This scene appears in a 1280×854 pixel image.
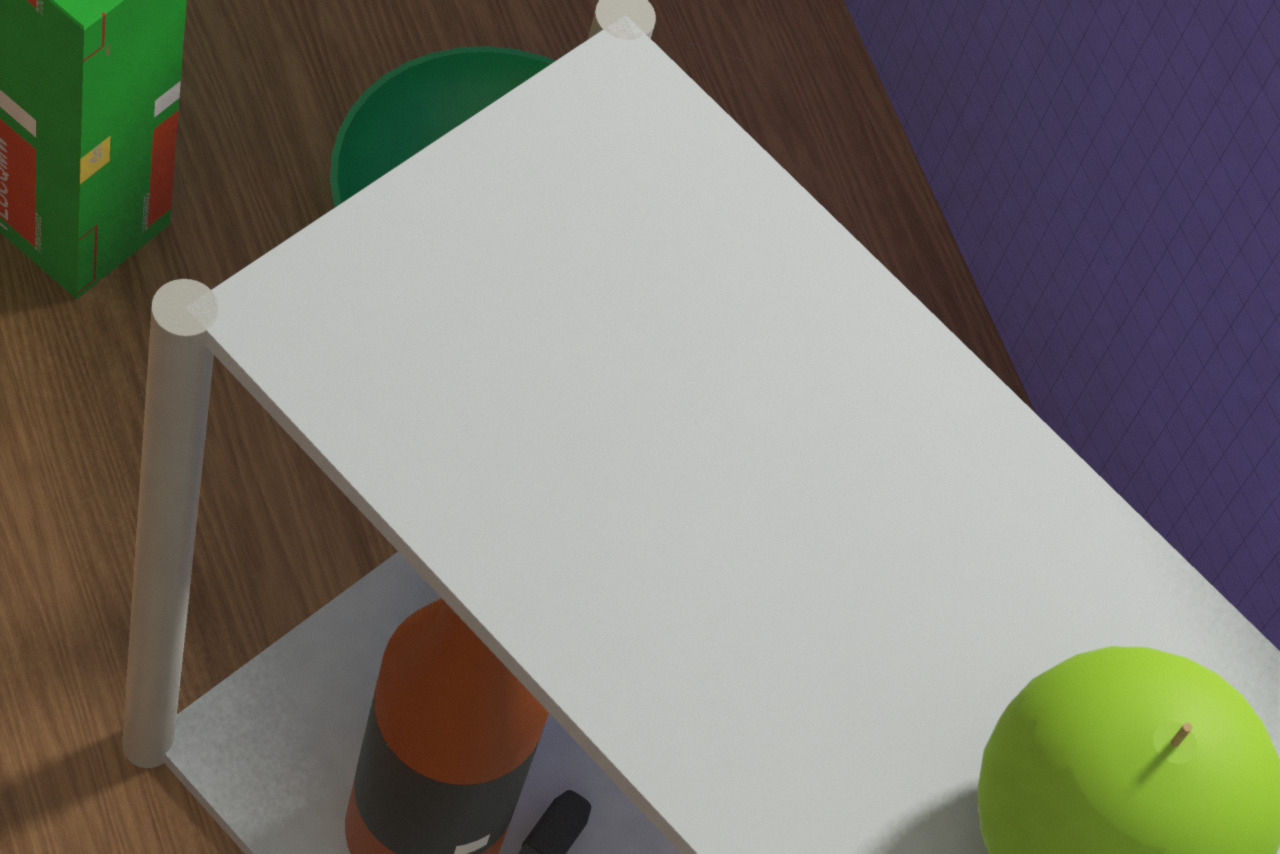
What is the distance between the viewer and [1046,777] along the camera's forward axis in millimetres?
806

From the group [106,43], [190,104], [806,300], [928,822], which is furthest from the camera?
[190,104]

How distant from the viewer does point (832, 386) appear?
929 millimetres

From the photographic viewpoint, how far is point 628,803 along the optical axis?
1192 mm

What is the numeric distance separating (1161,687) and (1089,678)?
0.75 inches

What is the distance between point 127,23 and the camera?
3.717ft

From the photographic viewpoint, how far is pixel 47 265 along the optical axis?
1266mm

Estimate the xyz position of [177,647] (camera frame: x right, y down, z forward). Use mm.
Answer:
(-163, 78, 1090)

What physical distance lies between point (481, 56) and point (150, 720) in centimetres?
34.5

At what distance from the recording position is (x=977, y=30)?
4.237ft

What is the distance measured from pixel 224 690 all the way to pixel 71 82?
0.237 meters

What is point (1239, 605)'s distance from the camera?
3.908 ft

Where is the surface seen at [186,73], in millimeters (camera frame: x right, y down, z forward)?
(-195, -152, 1332)

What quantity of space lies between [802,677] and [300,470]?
0.415 m

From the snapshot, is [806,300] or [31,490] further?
[31,490]

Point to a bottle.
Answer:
[441,744]

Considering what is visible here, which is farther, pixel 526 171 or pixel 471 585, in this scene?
pixel 526 171

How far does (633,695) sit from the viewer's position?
86.8cm
